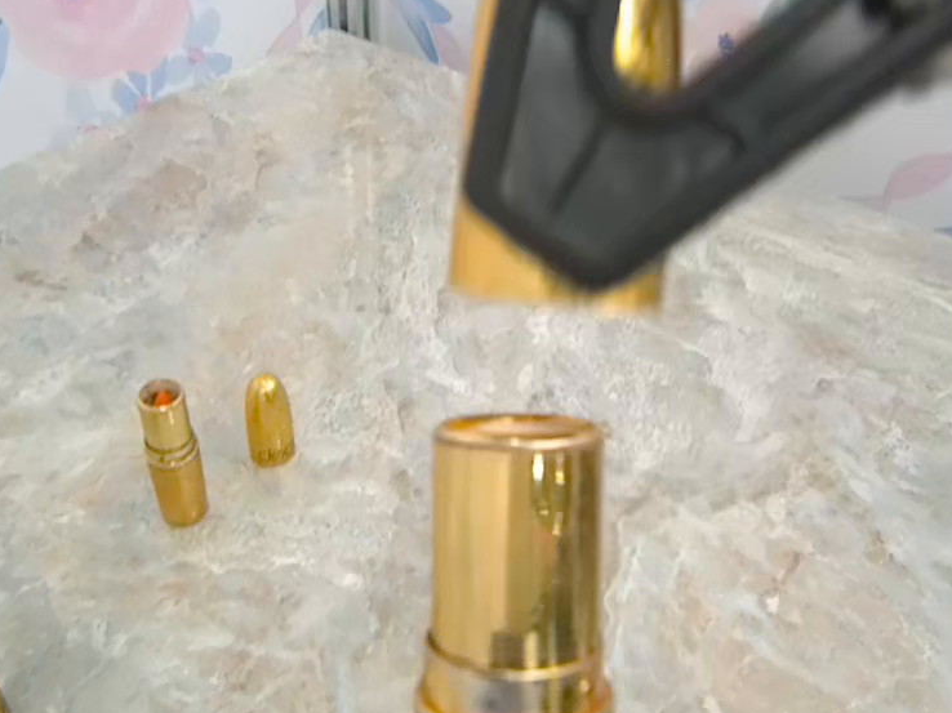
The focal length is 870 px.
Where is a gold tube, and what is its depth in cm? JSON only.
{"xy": [174, 462], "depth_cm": 32.8}
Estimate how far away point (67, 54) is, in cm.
56.9
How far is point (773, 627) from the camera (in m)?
0.336
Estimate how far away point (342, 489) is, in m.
0.370
